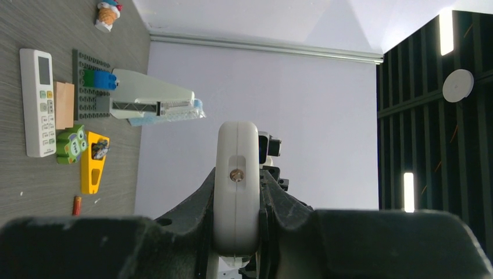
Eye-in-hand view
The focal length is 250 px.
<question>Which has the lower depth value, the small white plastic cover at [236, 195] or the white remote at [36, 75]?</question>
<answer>the small white plastic cover</answer>
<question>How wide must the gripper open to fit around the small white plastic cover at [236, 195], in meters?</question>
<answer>0.016 m</answer>
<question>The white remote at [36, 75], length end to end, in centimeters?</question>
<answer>14.7 cm</answer>
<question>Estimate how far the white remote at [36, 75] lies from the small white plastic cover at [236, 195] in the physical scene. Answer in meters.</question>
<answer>0.392 m</answer>
